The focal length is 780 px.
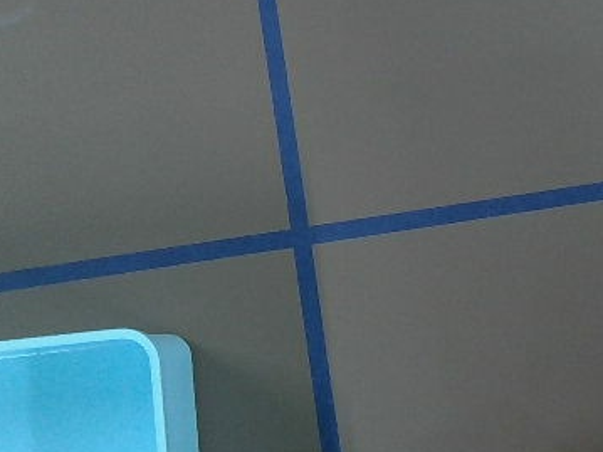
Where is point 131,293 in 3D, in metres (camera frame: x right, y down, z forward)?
(-0.090, 0.036, 0.435)

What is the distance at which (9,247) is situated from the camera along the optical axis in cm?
44.1

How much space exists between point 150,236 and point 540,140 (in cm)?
22.1

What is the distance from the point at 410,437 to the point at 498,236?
119mm

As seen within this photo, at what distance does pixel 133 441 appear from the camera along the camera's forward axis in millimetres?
429

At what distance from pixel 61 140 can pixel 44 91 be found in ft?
0.09

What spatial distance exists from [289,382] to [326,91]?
6.31 inches

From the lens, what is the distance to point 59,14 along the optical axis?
44.6cm

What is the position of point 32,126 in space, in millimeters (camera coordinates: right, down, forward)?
(-146, -55, 444)

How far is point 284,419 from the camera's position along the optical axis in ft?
1.40

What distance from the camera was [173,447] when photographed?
1.144 ft

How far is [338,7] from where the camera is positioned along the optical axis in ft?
1.43

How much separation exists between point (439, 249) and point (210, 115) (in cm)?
14.6

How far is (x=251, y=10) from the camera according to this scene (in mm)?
439

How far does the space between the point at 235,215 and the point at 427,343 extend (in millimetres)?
126

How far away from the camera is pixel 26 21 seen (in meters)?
0.45

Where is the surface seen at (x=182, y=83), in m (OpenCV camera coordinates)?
(-0.065, -0.079, 0.439)

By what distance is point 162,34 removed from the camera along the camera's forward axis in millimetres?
441
